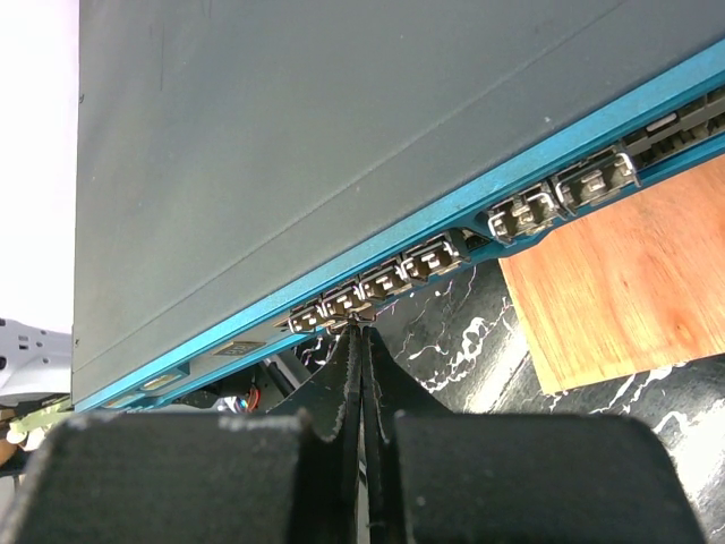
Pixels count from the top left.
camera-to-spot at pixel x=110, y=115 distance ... 23.0 cm
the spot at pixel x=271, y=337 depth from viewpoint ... 15.4 cm
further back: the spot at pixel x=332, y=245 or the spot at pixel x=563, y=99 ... the spot at pixel x=332, y=245
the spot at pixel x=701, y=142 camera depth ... 9.4 cm
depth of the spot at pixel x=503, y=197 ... 9.1 cm
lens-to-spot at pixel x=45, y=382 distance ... 46.2 cm
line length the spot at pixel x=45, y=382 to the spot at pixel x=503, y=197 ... 53.6 cm
